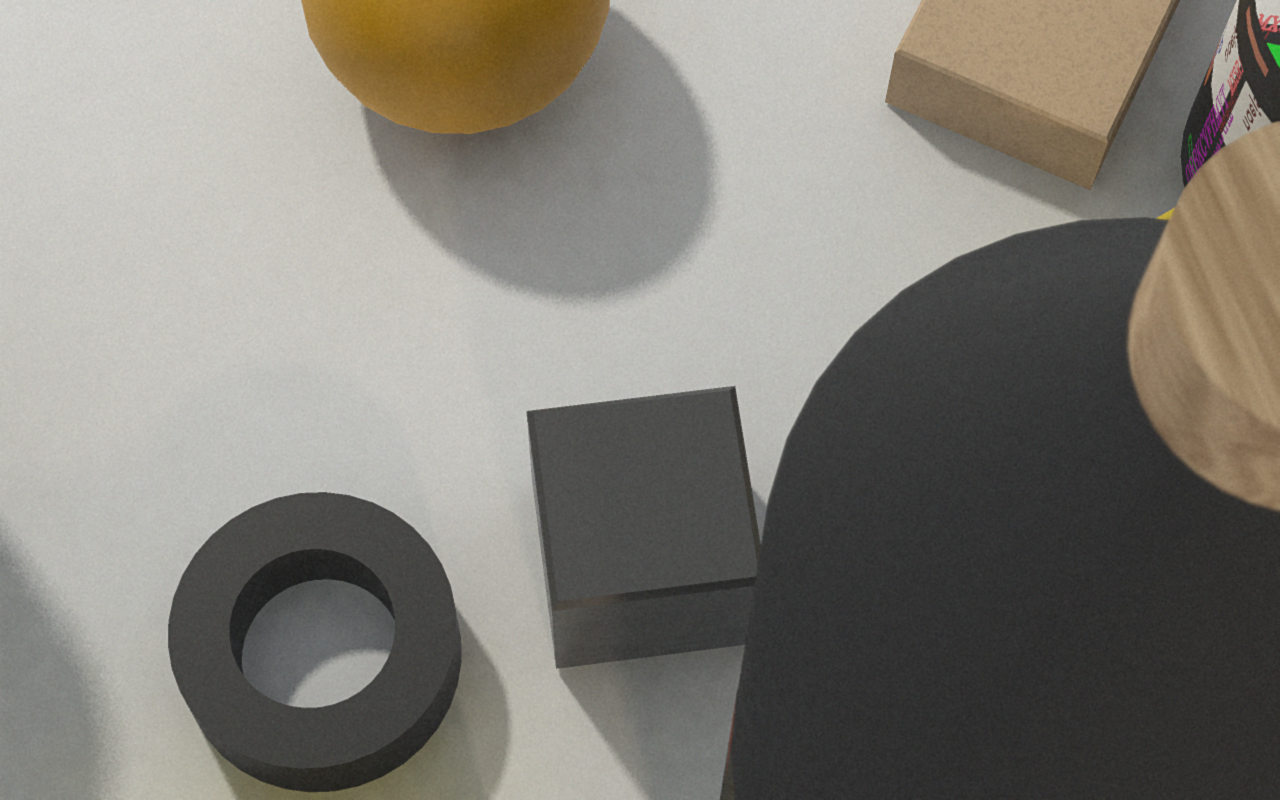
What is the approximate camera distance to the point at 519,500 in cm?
54.0

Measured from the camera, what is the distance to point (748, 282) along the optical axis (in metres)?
0.559

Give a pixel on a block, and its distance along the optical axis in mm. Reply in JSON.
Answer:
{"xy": [644, 525], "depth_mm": 495}

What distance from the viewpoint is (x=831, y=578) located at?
0.277 m

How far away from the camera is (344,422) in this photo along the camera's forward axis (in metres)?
0.546

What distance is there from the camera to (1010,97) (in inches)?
21.65

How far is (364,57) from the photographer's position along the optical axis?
531 mm

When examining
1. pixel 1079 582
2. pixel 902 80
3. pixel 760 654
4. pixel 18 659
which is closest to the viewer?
pixel 1079 582

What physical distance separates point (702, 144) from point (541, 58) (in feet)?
0.173

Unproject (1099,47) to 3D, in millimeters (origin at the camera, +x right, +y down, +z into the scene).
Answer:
(96, -74, 554)

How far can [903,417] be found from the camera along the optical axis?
27.2cm

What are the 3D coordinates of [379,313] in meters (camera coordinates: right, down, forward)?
(-0.055, -0.018, 0.555)

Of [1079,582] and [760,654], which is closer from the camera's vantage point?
[1079,582]

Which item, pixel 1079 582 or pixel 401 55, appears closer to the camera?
pixel 1079 582

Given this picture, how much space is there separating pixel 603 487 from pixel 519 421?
5.3cm

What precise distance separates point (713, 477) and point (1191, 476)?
27.2 cm

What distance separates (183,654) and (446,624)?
0.166 ft

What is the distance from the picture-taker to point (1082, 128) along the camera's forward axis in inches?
21.55
